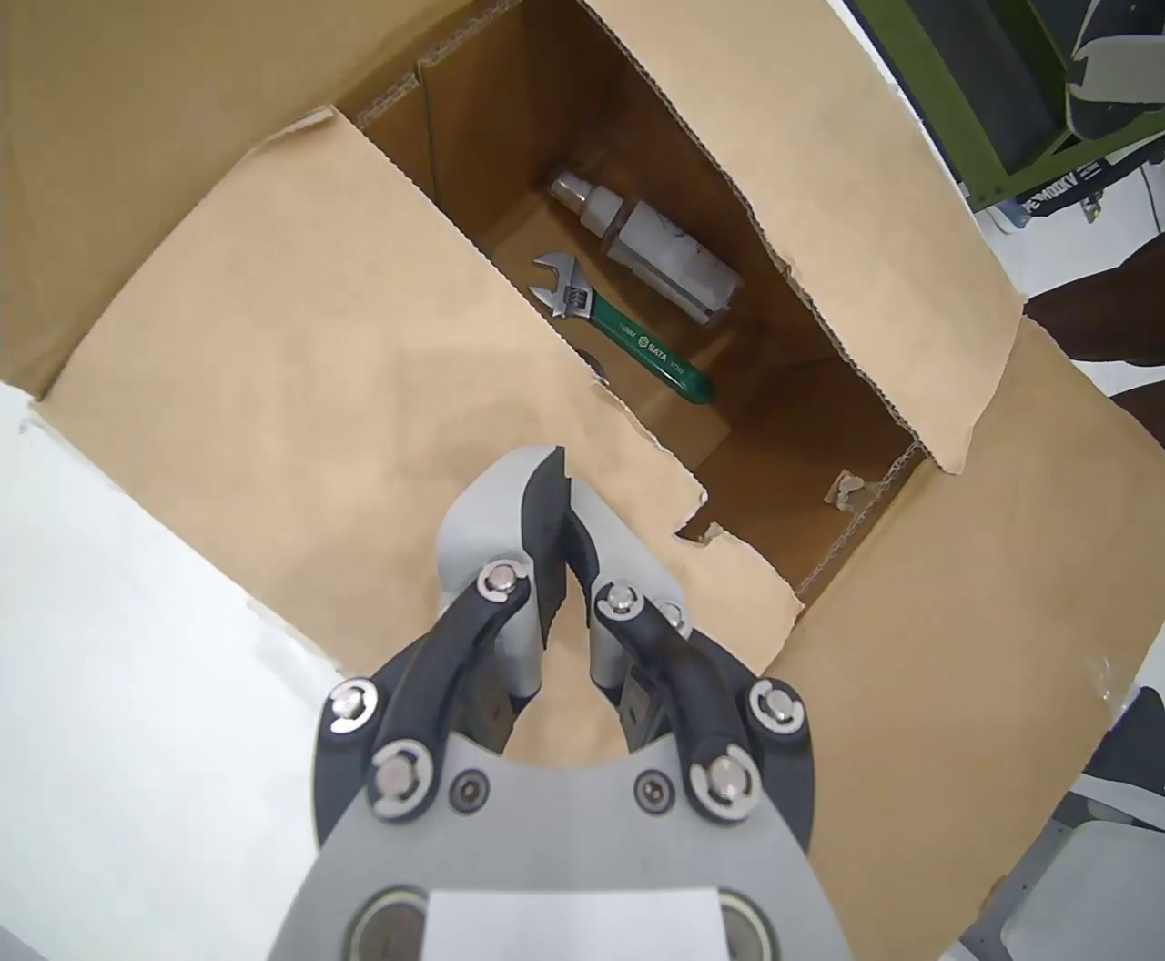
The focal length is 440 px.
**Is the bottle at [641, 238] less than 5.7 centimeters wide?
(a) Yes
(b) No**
a

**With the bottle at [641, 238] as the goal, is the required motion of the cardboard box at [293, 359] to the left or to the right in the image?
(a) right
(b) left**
a

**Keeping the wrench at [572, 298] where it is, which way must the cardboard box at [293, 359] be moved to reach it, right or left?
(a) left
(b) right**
b

